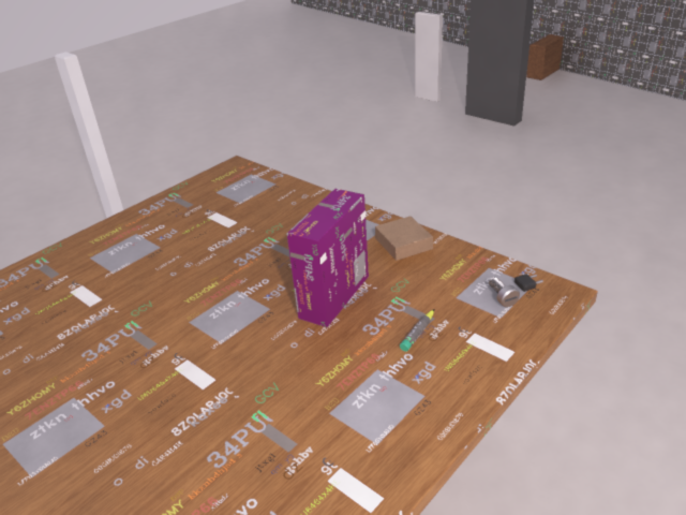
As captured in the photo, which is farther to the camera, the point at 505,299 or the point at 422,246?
the point at 422,246

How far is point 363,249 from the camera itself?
116.0 cm

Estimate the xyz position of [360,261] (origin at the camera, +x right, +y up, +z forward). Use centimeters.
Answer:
(3.3, -0.7, 115.9)

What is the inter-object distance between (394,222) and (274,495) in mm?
646

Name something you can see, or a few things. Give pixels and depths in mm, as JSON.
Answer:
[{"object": "plug", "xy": [526, 282], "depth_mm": 1139}, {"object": "marker", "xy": [416, 332], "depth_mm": 1050}, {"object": "box", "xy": [329, 255], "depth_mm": 1040}]

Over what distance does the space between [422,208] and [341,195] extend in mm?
1614

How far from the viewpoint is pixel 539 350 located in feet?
3.343

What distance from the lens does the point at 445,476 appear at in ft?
2.790

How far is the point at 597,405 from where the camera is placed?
5.744 ft

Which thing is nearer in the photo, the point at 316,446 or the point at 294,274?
the point at 316,446

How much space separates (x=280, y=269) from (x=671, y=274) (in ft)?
5.246

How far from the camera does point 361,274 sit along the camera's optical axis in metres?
1.178

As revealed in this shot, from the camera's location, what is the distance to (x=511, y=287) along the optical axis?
3.604 feet

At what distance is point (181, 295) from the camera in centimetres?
120.0

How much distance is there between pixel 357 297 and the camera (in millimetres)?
1161

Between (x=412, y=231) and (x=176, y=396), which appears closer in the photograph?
(x=176, y=396)

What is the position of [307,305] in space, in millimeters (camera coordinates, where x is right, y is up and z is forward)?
(-62, -83, 1090)

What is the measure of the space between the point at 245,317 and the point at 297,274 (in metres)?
0.148
